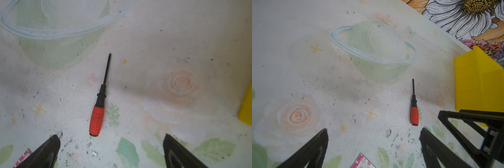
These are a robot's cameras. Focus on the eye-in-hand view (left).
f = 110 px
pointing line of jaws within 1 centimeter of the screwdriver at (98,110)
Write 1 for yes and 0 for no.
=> 0
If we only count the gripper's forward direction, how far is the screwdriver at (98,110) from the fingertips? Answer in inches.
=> 2.5
